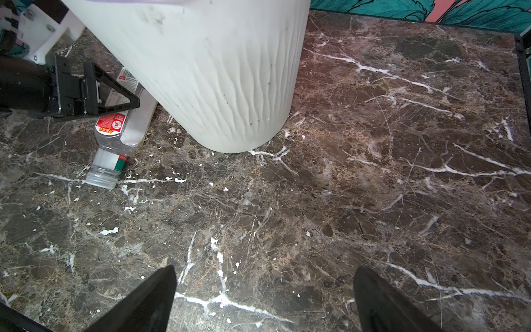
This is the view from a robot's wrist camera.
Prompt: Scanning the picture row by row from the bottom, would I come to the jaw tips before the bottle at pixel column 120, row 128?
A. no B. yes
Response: B

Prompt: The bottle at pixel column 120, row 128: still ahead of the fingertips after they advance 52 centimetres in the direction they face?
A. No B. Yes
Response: A

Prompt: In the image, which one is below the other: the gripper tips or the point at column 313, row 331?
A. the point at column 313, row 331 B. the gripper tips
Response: A

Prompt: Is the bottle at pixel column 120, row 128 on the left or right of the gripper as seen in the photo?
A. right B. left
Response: B

